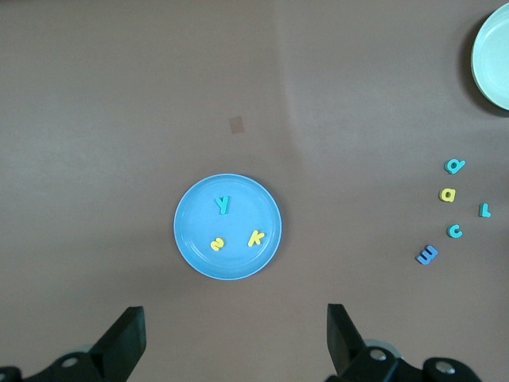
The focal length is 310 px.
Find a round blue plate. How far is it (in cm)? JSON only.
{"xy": [192, 239], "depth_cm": 58.2}
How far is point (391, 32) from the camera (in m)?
0.558
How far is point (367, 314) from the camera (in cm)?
60.5
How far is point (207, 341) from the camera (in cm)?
61.0
